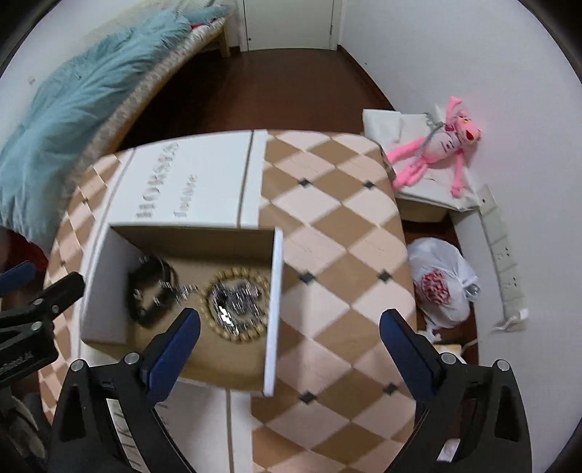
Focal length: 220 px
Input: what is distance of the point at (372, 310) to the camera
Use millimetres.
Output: approximately 210 mm
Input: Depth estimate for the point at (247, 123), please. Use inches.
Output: approximately 39.1 in
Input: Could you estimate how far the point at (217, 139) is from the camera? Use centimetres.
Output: approximately 30.8 cm
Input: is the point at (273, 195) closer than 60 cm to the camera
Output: yes
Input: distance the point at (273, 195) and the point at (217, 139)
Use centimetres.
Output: approximately 14.7 cm
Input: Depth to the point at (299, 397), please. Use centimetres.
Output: approximately 17.7 cm
